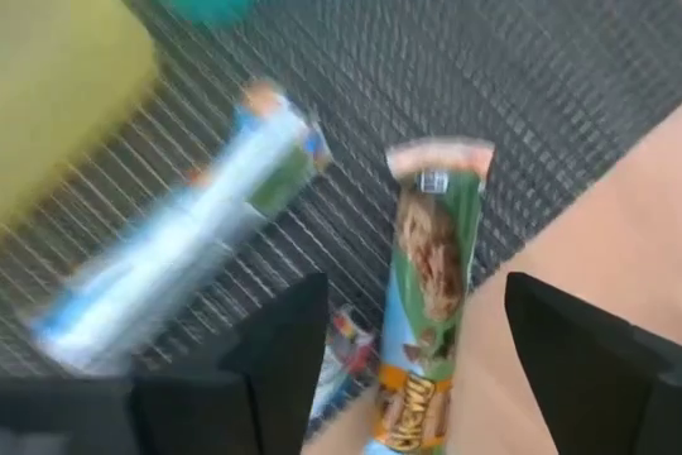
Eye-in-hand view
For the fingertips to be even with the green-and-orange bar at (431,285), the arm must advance 45 mm.
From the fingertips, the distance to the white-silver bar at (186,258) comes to 93 mm.
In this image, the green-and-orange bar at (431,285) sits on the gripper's right.
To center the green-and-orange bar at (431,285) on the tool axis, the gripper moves 12 mm to the right and 21 mm down.
